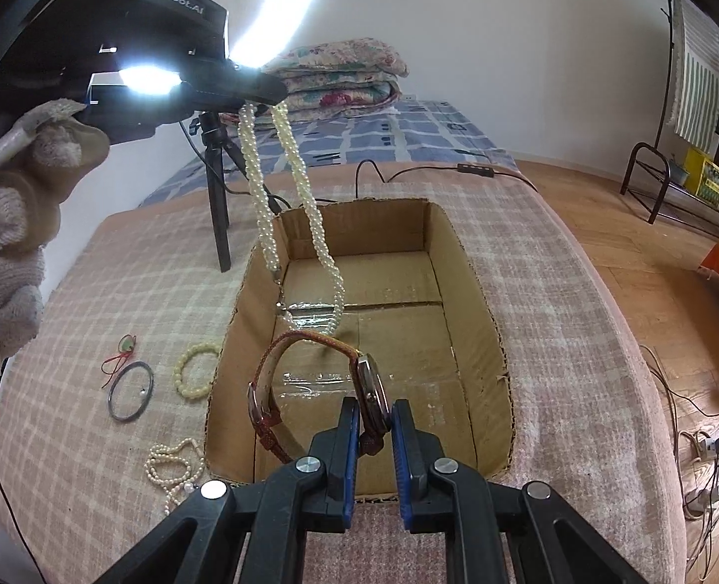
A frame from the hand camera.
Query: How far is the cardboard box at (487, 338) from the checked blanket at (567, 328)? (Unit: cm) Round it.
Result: roughly 13 cm
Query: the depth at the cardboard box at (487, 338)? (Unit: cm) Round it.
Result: roughly 18 cm
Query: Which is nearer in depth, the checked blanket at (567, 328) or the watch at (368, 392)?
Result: the watch
